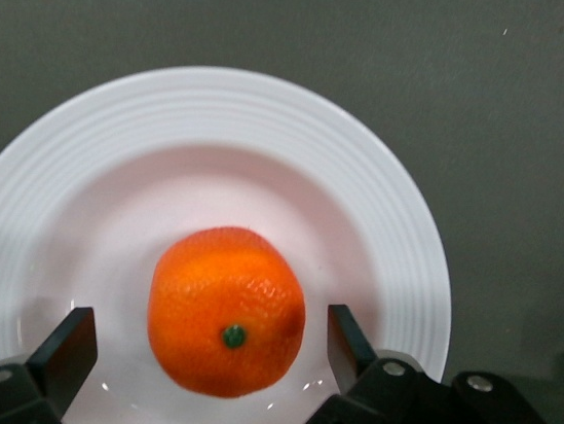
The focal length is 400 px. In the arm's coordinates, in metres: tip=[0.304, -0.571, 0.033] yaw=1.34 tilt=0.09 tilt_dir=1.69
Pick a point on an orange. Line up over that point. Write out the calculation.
Orange: pixel (227, 311)
Where the gripper would land: (213, 332)
Offset right in the picture ≈ 0.005 m
Offset up in the picture ≈ 0.018 m
Picture right, in the arm's axes = (cos(yaw), sin(yaw)) = (cos(1.34), sin(1.34)) = (0.229, 0.973)
Picture up, in the arm's axes = (-sin(yaw), cos(yaw)) = (-0.973, 0.229)
Move = offset right · picture right + offset up · picture up = 0.005 · (0.229, 0.973) + 0.018 · (-0.973, 0.229) = (-0.016, 0.009) m
Target = tip + move = (0.304, -0.571) + (-0.016, 0.009) = (0.288, -0.562) m
Length of the move = √((-0.016)² + 0.009²) = 0.018 m
Lined up before the move (within 0.02 m)? 0.018 < 0.02, so yes
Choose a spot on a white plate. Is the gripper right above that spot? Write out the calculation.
White plate: pixel (156, 156)
Where the gripper would land: (213, 332)
Offset right in the picture ≈ -0.023 m
Offset up in the picture ≈ 0.073 m
Picture right, in the arm's axes = (cos(yaw), sin(yaw)) = (cos(1.34), sin(1.34)) = (0.229, 0.973)
Picture up, in the arm's axes = (-sin(yaw), cos(yaw)) = (-0.973, 0.229)
Move = offset right · picture right + offset up · picture up = -0.023 · (0.229, 0.973) + 0.073 · (-0.973, 0.229) = (-0.076, -0.006) m
Target = tip + move = (0.304, -0.571) + (-0.076, -0.006) = (0.228, -0.577) m
Length of the move = √((-0.076)² + (-0.006)²) = 0.076 m
Lined up (within 0.02 m)? 0.076 ≥ 0.02, so no
